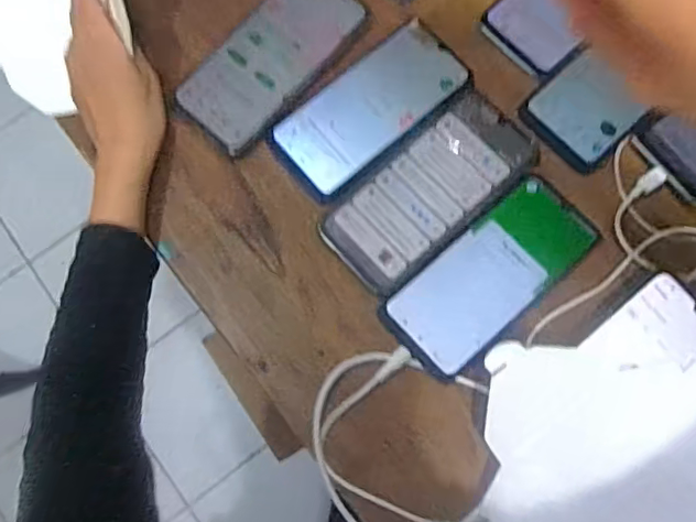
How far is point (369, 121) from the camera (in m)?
0.50
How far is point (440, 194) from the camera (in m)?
0.48
